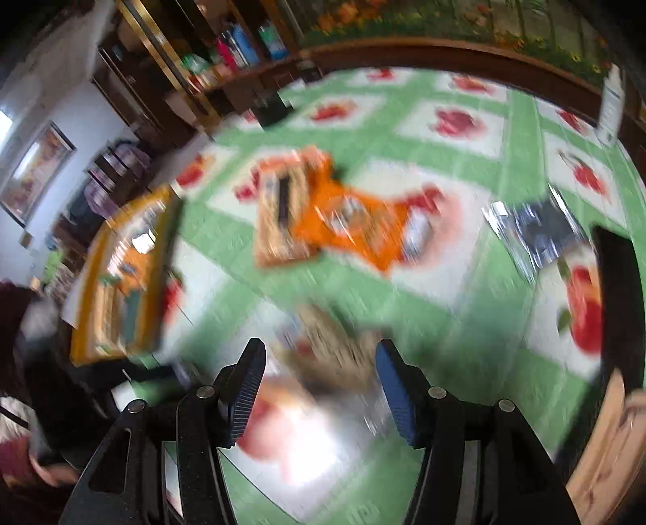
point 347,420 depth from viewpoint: 15 cm.
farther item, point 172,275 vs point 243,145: Point 243,145.
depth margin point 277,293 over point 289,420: 6 cm.
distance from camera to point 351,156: 28 cm.
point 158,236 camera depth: 29 cm.
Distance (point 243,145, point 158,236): 23 cm.
